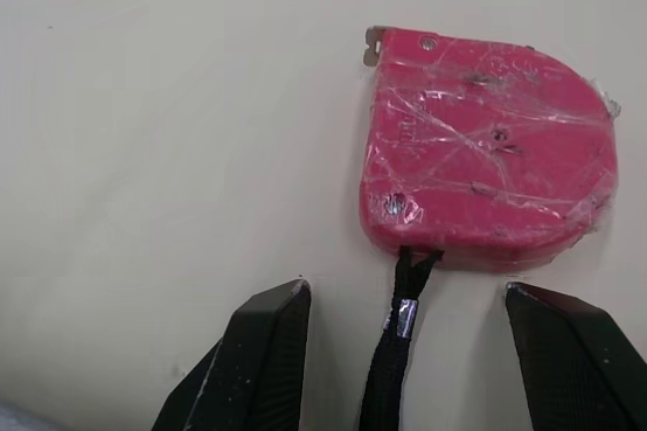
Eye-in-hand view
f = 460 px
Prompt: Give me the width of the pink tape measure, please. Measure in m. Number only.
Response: 0.058

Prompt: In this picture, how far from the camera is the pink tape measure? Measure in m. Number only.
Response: 0.105

